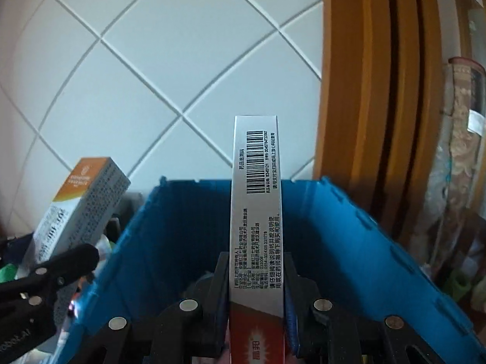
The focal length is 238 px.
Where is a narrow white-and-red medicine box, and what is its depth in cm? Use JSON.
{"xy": [257, 242], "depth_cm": 10.2}
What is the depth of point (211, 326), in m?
0.067
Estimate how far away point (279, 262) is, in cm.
9.9
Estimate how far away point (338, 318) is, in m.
0.065
